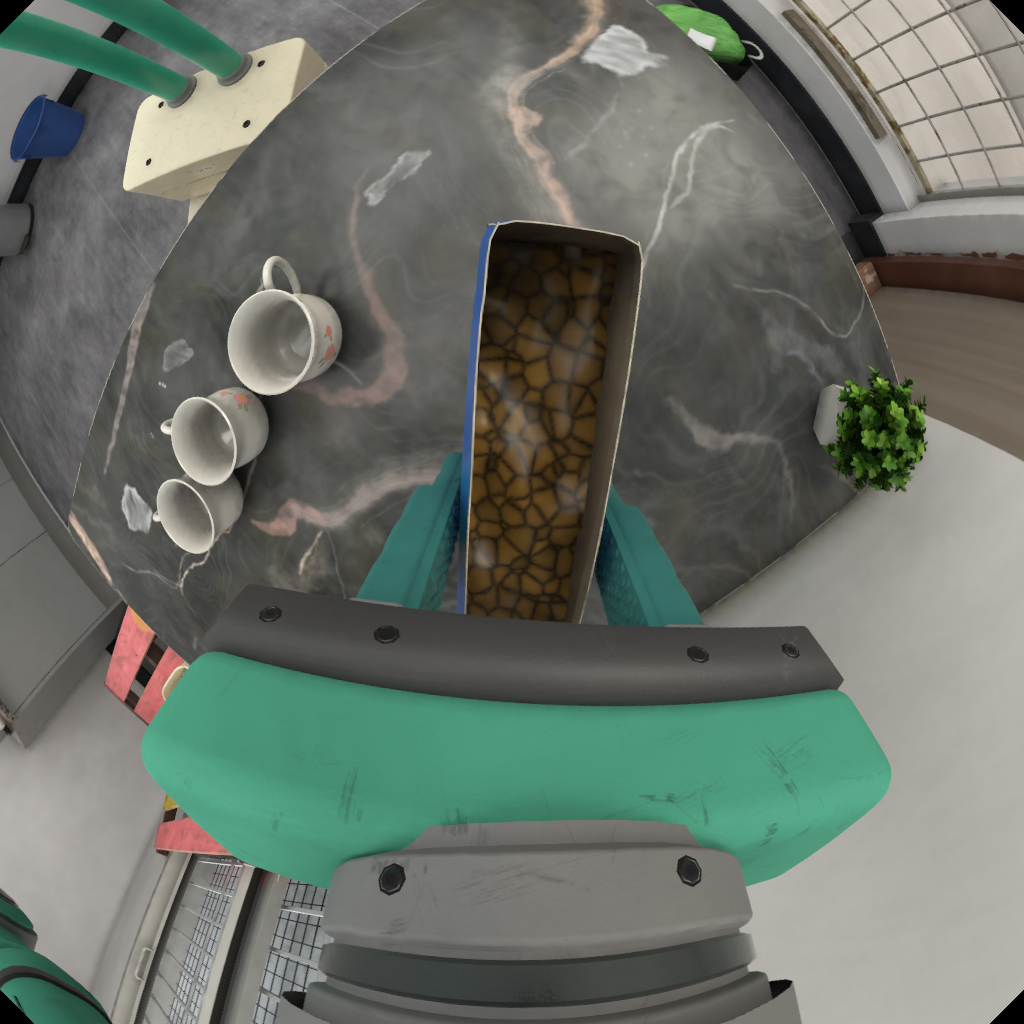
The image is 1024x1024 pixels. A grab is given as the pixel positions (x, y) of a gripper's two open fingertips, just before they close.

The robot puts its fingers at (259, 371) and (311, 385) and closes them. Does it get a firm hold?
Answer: No

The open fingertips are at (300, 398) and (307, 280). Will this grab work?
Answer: Yes

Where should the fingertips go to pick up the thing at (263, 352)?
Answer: [[284, 398], [313, 279]]

